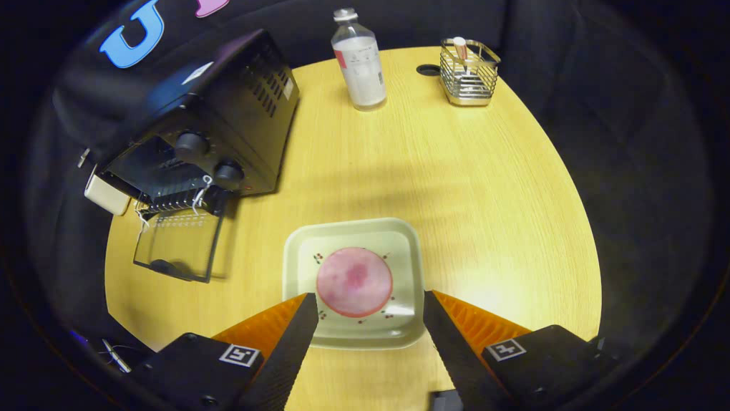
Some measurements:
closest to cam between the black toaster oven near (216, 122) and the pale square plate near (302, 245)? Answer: the black toaster oven
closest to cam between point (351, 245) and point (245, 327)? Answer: point (245, 327)
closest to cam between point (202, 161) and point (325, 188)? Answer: point (202, 161)
